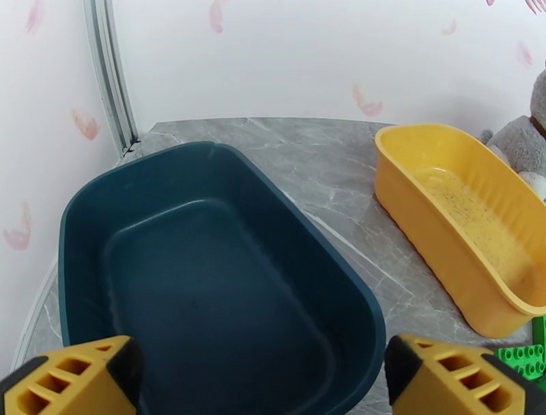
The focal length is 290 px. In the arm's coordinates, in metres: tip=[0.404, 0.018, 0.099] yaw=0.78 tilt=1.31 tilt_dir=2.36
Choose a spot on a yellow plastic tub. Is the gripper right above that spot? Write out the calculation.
Yellow plastic tub: pixel (471, 216)
Going straight down, the gripper lands at: (272, 398)
Offset right in the image ~ 0.228 m
Offset up in the image ~ 0.152 m
Image right, in the arm's axes = (cos(yaw), sin(yaw)) = (cos(0.78), sin(0.78)) = (0.711, 0.703)
Image up, in the arm's axes = (-sin(yaw), cos(yaw)) = (-0.703, 0.711)
Move = offset right * image right + offset up * image up = 0.228 * (0.711, 0.703) + 0.152 * (-0.703, 0.711) = (0.055, 0.268) m
Goal = tip + move = (0.404, 0.018) + (0.055, 0.268) = (0.459, 0.286) m
Length of the move = sqrt(0.055**2 + 0.268**2) = 0.274 m
Lined up (within 0.02 m)? 0.274 >= 0.02, so no
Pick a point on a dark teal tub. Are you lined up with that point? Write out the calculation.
Dark teal tub: pixel (186, 255)
Going straight down, the gripper lands at: (272, 398)
Offset right in the image ~ -0.071 m
Offset up in the image ~ 0.119 m
Image right, in the arm's axes = (cos(yaw), sin(yaw)) = (cos(0.78), sin(0.78)) = (0.711, 0.703)
Image up, in the arm's axes = (-sin(yaw), cos(yaw)) = (-0.703, 0.711)
Move = offset right * image right + offset up * image up = -0.071 * (0.711, 0.703) + 0.119 * (-0.703, 0.711) = (-0.134, 0.035) m
Goal = tip + move = (0.404, 0.018) + (-0.134, 0.035) = (0.270, 0.053) m
Length of the move = sqrt((-0.134)**2 + 0.035**2) = 0.138 m
Lined up (within 0.02 m)? 0.138 >= 0.02, so no
